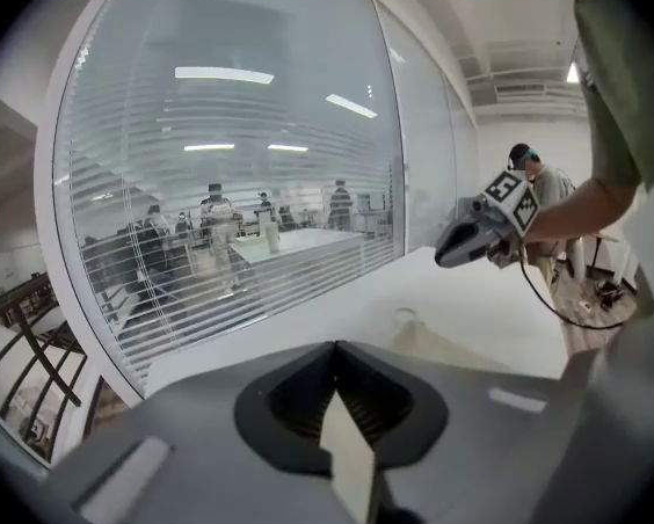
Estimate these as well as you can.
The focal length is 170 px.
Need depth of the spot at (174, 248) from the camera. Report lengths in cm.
roughly 27cm
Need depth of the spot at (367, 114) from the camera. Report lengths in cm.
roughly 50cm
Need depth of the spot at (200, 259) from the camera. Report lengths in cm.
roughly 31cm
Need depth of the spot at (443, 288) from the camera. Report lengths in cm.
roughly 45cm
